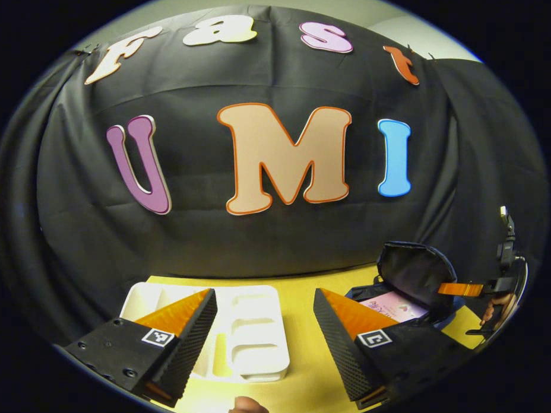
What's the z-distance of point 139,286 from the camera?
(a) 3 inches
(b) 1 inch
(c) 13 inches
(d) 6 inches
(c)

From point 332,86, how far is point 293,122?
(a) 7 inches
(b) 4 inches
(a)

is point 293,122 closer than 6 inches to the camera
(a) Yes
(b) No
(b)

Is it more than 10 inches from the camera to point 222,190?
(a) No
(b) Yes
(b)

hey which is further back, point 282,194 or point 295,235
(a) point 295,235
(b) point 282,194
(a)

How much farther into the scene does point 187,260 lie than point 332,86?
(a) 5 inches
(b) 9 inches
(a)

